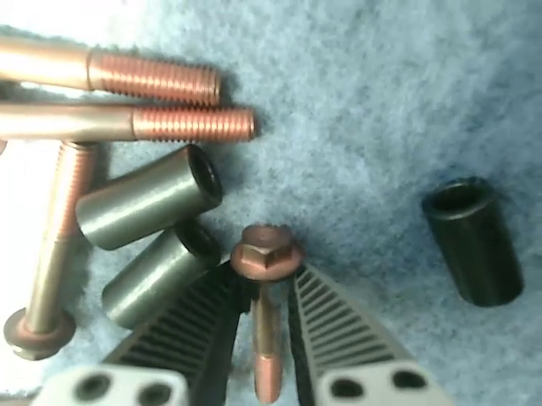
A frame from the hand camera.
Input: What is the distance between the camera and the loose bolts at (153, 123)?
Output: 99 mm
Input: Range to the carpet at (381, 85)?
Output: 95 mm
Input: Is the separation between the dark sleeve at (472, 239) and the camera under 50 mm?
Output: No
